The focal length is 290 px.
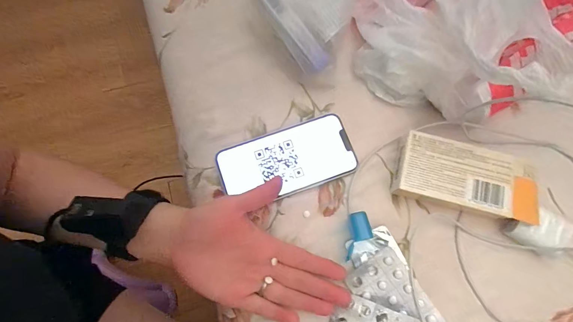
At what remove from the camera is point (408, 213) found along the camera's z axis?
303 millimetres

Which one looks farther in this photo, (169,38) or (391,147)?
(169,38)

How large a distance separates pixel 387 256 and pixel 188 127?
0.255 m

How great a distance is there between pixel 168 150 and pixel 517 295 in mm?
865

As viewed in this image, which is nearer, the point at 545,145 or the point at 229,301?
the point at 229,301

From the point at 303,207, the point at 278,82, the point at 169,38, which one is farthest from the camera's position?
the point at 169,38

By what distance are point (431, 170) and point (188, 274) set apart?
25.4cm

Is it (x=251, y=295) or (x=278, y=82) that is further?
(x=278, y=82)

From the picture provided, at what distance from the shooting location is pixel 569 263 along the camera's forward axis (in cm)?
29.5

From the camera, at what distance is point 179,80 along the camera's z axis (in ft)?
1.186

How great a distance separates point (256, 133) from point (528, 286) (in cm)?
31.7

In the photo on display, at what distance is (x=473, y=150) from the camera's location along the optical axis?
0.950 feet

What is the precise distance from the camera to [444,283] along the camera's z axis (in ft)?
0.942

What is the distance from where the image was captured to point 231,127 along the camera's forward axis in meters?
0.326

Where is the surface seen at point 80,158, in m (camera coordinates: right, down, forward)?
(-0.603, -0.006, 0.849)

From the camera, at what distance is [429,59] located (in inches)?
11.66

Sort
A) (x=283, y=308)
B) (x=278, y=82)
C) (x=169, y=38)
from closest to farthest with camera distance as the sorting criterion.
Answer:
(x=283, y=308) < (x=278, y=82) < (x=169, y=38)

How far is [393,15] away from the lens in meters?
0.317

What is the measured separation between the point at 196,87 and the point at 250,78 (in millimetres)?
67

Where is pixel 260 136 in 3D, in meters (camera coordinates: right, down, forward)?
(-0.029, -0.027, 0.318)

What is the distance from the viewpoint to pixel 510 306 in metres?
0.282

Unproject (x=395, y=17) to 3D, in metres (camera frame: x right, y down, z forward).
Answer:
(0.119, -0.158, 0.317)

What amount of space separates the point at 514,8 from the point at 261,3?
23.4cm
